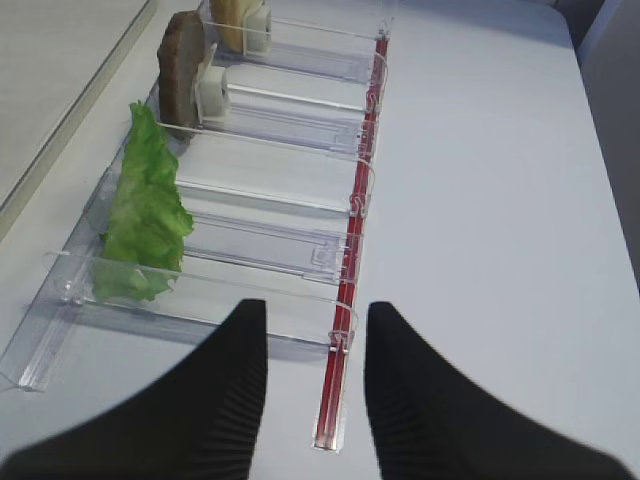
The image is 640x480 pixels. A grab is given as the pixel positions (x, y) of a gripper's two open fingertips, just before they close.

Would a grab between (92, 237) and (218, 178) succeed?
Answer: Yes

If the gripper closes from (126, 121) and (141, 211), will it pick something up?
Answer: No

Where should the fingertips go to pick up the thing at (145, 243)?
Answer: [[100, 214], [209, 177]]

